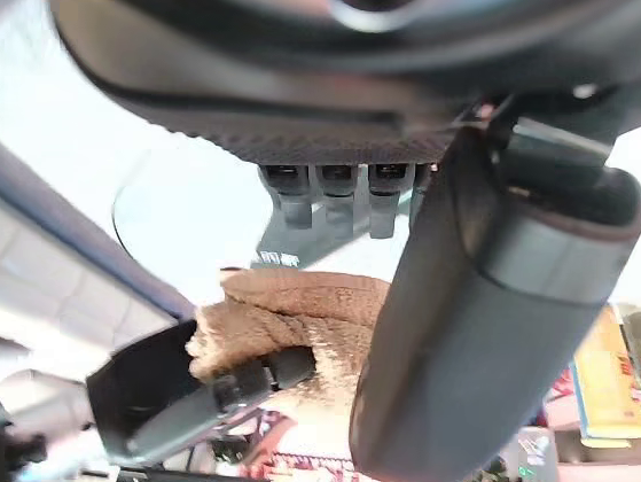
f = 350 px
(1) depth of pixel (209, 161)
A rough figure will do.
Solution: Estimated at 15 inches.
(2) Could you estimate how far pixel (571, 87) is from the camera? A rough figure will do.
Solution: I'd say 2 inches.
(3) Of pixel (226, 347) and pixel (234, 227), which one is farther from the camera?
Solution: Pixel (234, 227) is the farther one.
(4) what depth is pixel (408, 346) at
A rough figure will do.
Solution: Depth: 3 inches.
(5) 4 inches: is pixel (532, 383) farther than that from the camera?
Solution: no
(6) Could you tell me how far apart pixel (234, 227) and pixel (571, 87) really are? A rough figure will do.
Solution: My estimate is 18 inches.
